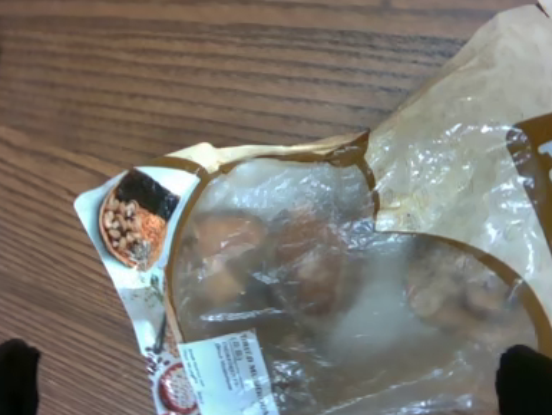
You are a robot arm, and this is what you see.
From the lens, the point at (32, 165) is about 9.3 in away.
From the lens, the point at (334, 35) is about 7.7 in away.
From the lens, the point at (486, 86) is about 6.0 in away.
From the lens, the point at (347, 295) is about 6.8 in away.
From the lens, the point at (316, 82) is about 7.8 in away.
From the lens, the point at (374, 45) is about 7.5 in away.
